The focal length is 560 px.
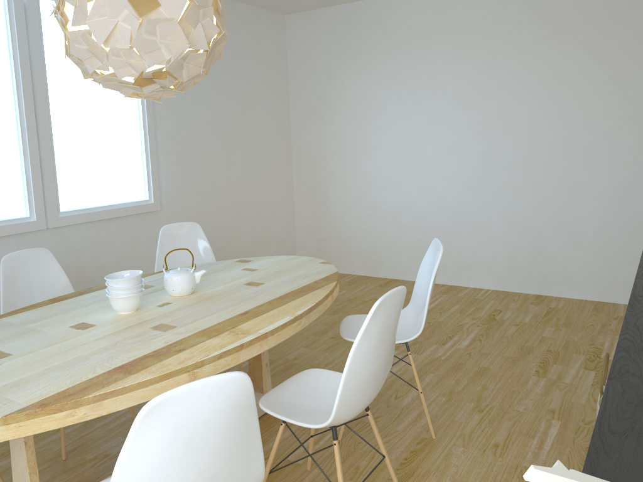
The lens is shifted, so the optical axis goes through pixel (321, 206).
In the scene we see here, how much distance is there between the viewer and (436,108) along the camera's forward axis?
5.05 m

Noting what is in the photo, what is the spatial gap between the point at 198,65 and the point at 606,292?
12.6 ft

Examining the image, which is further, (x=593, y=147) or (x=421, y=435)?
(x=593, y=147)

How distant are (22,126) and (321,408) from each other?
2682mm

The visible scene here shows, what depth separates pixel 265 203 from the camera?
5604 millimetres

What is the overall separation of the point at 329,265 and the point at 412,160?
2510mm

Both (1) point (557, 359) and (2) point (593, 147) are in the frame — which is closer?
(1) point (557, 359)

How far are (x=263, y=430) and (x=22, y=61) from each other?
8.66 ft

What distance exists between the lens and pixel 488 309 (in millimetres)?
4427

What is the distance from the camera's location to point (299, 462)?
2436 mm

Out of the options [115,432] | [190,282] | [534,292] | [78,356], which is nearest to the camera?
[78,356]

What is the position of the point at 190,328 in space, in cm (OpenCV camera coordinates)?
(-49, 46, 206)

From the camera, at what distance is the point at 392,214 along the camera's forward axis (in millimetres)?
5420

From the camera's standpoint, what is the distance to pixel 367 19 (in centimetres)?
531

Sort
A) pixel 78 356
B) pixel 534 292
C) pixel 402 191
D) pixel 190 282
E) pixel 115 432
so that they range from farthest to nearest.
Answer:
1. pixel 402 191
2. pixel 534 292
3. pixel 115 432
4. pixel 190 282
5. pixel 78 356

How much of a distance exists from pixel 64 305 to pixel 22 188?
4.73ft

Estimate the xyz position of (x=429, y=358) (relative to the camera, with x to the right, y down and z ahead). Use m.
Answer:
(0.68, 0.96, 3.52)

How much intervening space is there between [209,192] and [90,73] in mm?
2923

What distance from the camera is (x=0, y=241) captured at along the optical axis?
11.2 feet

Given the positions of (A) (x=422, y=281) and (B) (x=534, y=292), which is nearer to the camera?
(A) (x=422, y=281)

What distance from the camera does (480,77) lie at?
481 centimetres

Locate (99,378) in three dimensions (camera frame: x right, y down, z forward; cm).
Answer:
(-66, 51, 165)

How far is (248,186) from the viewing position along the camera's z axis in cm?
537
